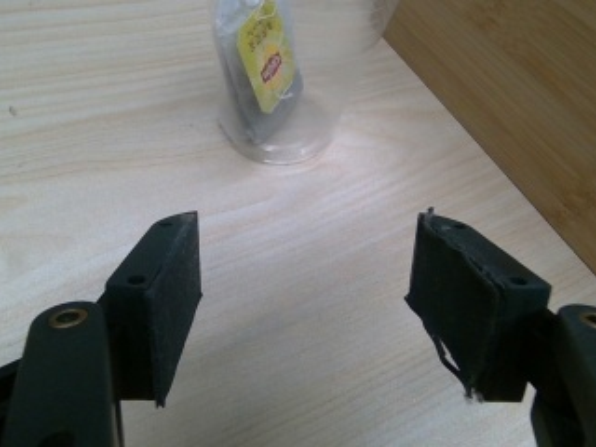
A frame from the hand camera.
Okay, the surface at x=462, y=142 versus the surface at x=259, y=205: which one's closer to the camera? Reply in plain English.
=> Comparing the surface at x=462, y=142 with the surface at x=259, y=205, the nearer to the camera is the surface at x=259, y=205.
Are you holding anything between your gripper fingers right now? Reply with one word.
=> No
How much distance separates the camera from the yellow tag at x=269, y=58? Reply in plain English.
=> The picture puts the yellow tag at x=269, y=58 at a depth of 0.142 meters.
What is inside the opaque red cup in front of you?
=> The cup is clear, not red; it holds a teabag.
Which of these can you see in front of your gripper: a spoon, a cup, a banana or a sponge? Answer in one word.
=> Cup
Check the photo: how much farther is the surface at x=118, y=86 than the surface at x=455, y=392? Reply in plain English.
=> The difference in camera distance, the surface at x=118, y=86 minus the surface at x=455, y=392, is 0.044 meters.
